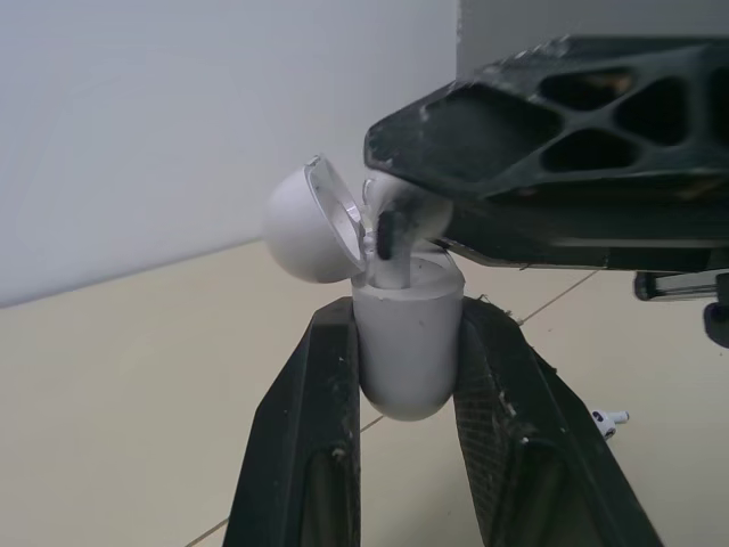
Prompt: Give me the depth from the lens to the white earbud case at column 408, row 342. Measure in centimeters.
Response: Approximately 7.6 centimetres

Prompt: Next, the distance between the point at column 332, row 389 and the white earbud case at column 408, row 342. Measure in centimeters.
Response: Approximately 1.8 centimetres

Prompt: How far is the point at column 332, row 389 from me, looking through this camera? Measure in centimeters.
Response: Approximately 6.5 centimetres

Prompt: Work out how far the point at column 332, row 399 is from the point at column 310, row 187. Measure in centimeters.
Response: Approximately 3.3 centimetres

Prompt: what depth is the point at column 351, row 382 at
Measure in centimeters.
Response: Approximately 6.7 centimetres

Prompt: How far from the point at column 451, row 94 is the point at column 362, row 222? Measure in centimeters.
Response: Approximately 2.5 centimetres

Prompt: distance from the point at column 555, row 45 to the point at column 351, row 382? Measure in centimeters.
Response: Approximately 5.7 centimetres

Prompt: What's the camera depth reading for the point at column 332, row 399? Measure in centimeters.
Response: Approximately 6.3 centimetres

